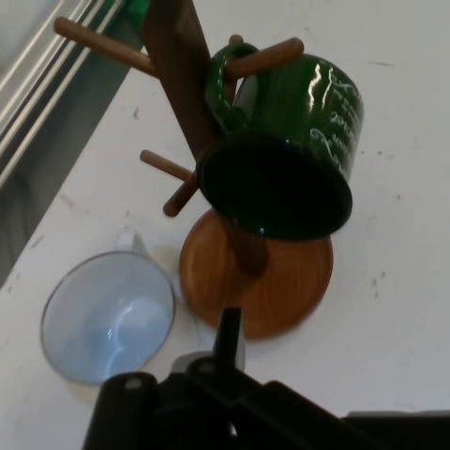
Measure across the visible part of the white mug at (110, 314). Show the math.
True size ≈ 11.2 cm
Edges: (50, 364), (165, 270)
Size in pixels = √((165 - 50)² + (364 - 270)²) = 149 px
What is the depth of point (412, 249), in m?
0.536
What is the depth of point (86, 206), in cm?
62.3
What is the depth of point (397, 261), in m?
0.533
